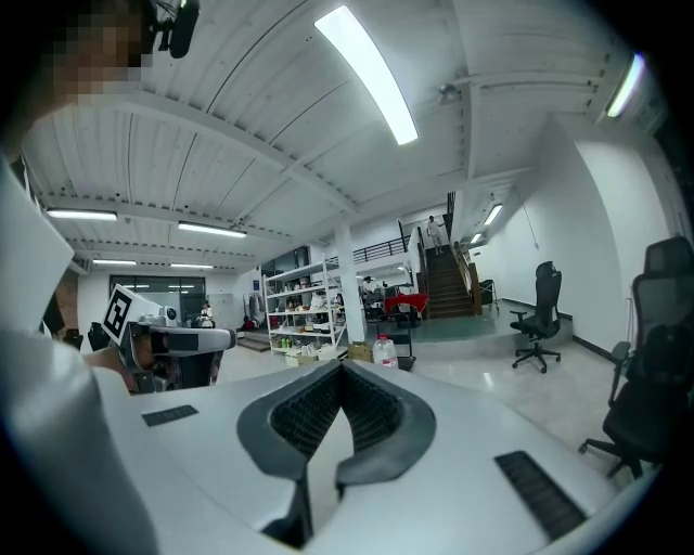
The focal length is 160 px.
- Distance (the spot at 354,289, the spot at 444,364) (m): 1.9
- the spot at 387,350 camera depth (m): 1.7
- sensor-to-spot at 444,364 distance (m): 2.0
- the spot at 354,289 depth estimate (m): 3.0
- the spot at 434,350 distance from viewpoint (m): 2.3
